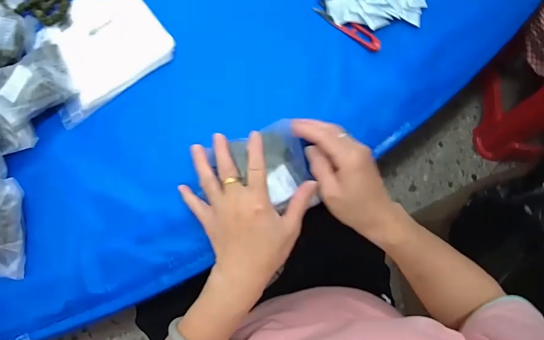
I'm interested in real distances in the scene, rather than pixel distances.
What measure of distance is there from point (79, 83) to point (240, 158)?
0.245 meters

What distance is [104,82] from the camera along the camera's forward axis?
44.0 cm

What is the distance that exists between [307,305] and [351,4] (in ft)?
1.249

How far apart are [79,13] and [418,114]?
0.502 meters

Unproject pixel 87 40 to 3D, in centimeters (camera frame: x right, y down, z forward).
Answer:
(-25.5, -18.0, 45.3)

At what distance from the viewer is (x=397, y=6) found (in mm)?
462

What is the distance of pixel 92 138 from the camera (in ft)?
1.405

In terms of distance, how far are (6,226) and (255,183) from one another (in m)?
0.303

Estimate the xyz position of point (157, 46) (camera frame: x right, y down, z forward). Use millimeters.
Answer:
(-146, -160, 450)

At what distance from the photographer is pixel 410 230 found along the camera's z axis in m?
0.373

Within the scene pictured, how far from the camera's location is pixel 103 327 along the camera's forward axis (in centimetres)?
111.6

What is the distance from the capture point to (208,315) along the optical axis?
0.357 meters

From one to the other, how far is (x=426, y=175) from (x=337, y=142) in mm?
948

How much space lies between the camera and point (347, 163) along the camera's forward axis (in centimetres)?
37.0

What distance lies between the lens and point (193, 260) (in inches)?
16.27

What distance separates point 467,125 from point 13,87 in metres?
1.338

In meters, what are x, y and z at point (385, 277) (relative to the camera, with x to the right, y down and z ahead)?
(0.206, 0.192, 0.620)

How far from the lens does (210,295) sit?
1.198 ft
